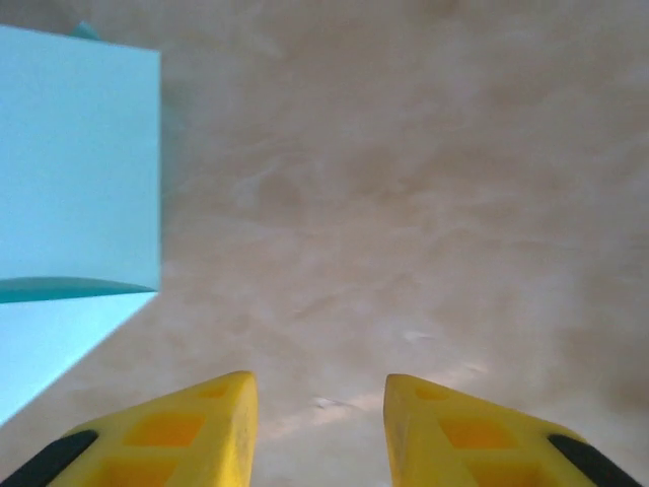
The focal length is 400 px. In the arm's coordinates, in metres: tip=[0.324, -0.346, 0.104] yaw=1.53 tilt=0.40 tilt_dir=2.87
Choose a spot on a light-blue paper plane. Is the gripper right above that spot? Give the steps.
Light-blue paper plane: at (79, 100)
Where the gripper would land: (302, 307)
Gap right in the image ≈ -0.085 m
Gap up in the image ≈ 0.085 m
Image right, in the arm's axes = (cos(yaw), sin(yaw)) = (cos(1.53), sin(1.53)) = (0.041, 0.999)
Image up, in the arm's axes = (-sin(yaw), cos(yaw)) = (-0.999, 0.041)
Move = gap right · image right + gap up · image up = -0.085 · (0.041, 0.999) + 0.085 · (-0.999, 0.041) = (-0.088, -0.081) m
Goal = tip + move = (0.324, -0.346) + (-0.088, -0.081) = (0.236, -0.427) m
Distance to move = √((-0.088)² + (-0.081)²) = 0.120 m
Lined up (within 0.02 m)? 0.120 ≥ 0.02, so no
